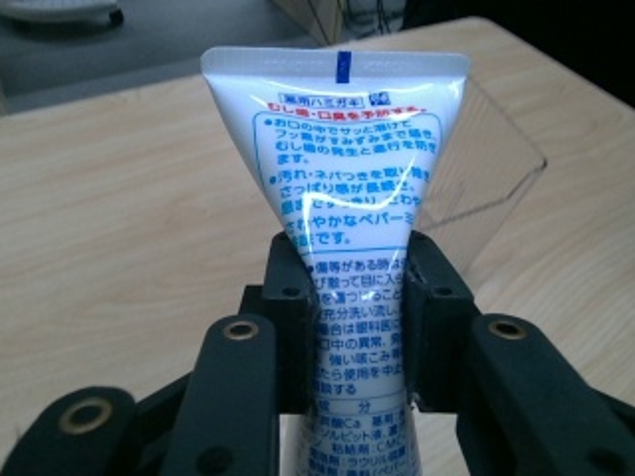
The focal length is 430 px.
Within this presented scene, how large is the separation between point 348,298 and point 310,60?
5.4 centimetres

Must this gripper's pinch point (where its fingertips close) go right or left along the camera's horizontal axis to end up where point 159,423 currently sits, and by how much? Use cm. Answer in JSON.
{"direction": "left", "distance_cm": 3.1}

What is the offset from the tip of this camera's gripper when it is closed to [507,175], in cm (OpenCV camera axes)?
(11.4, -4.2, 16.5)

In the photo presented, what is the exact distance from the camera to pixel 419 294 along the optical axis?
8.0cm

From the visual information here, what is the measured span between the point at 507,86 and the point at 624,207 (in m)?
0.193

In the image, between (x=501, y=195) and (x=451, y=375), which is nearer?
(x=451, y=375)

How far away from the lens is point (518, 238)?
1.149 feet

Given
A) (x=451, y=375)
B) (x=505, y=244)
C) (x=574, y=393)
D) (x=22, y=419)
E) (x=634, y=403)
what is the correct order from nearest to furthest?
1. (x=574, y=393)
2. (x=451, y=375)
3. (x=22, y=419)
4. (x=634, y=403)
5. (x=505, y=244)

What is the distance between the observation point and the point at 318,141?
0.094 m

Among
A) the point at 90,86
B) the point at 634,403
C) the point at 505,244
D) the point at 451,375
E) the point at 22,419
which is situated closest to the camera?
the point at 451,375

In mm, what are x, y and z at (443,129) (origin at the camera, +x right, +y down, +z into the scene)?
(28, -24, 98)

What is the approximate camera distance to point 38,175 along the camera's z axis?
345 millimetres

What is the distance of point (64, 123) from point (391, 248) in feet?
1.316

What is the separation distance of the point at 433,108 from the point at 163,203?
11.13 inches

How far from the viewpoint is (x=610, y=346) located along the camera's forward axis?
0.296 meters

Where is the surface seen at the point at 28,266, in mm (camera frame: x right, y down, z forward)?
(-200, 20, 291)

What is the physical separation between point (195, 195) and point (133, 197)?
0.048 metres

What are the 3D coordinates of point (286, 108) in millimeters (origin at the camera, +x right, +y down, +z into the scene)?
(-7, -29, 95)

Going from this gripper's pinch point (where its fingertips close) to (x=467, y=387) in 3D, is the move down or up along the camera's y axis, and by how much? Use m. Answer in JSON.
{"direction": "down", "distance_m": 0.024}

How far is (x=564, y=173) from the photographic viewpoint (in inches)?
16.07

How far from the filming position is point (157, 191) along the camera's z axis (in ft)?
1.136

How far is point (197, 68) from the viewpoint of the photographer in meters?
1.546

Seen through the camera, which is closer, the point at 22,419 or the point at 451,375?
the point at 451,375

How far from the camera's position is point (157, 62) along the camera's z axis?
60.88 inches

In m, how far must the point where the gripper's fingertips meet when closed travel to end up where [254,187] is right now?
0.258

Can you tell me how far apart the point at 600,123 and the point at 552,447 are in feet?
1.707
